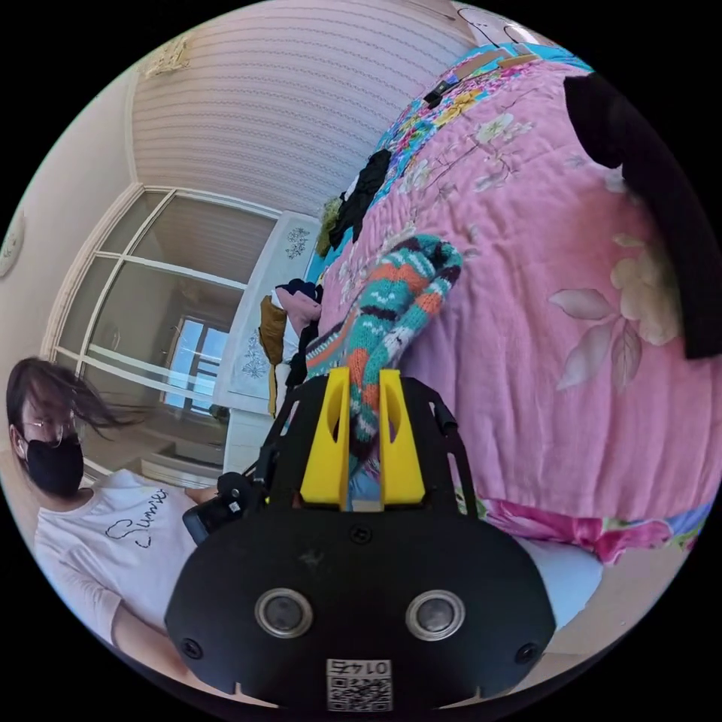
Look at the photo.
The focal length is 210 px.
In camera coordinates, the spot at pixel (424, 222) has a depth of 35.0 cm.
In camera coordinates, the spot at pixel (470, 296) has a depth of 22.1 cm.
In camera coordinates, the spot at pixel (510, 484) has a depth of 14.5 cm.
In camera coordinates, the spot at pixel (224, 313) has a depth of 172.9 cm.
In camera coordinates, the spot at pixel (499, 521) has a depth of 15.1 cm.
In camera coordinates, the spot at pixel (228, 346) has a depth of 141.1 cm.
